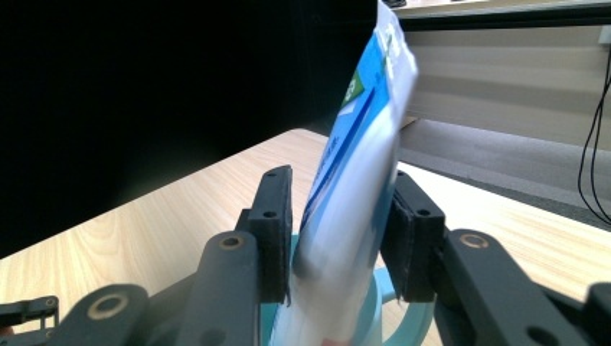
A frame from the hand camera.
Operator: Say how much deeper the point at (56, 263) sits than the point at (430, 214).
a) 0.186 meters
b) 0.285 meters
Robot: b) 0.285 meters
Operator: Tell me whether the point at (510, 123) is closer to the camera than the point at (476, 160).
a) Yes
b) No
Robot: a) Yes
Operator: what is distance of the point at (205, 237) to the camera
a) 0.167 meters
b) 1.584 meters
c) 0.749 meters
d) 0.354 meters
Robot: d) 0.354 meters
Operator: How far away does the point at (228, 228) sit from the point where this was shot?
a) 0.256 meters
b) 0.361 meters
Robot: b) 0.361 meters
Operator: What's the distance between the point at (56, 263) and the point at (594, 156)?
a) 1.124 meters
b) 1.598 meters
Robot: b) 1.598 meters
